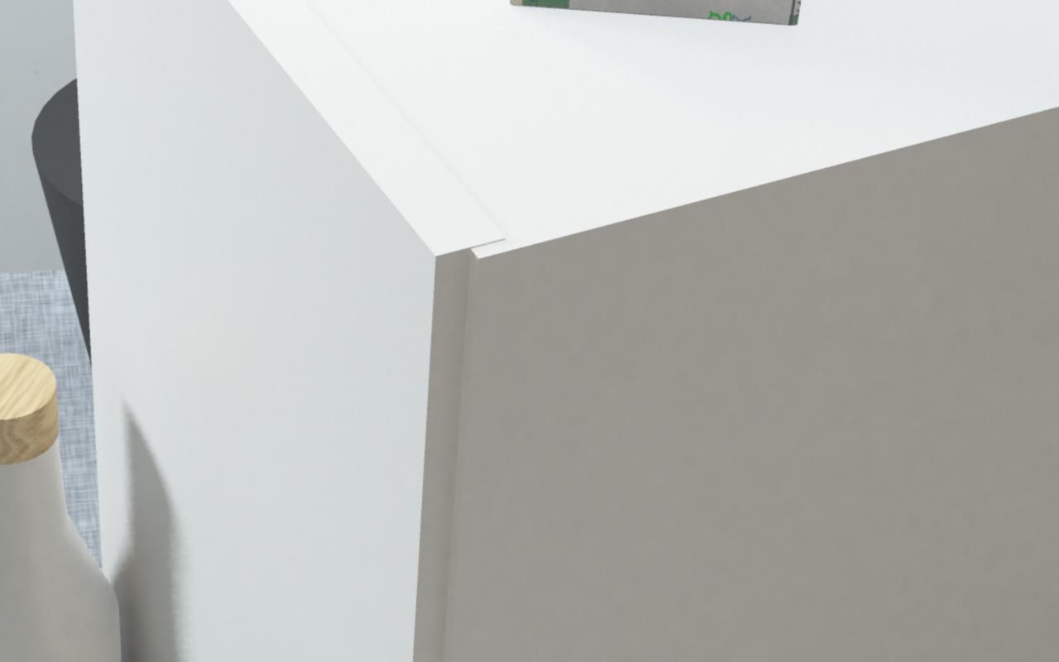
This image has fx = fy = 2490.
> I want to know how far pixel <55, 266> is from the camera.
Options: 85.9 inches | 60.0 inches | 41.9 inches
60.0 inches
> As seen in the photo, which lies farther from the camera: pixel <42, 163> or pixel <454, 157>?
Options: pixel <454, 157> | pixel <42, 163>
pixel <42, 163>
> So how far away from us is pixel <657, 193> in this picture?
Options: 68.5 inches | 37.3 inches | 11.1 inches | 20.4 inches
20.4 inches
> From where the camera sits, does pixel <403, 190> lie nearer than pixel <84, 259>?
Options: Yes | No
Yes
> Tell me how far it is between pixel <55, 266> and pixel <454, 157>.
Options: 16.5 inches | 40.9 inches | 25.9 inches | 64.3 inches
40.9 inches
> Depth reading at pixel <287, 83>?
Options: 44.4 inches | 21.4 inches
21.4 inches
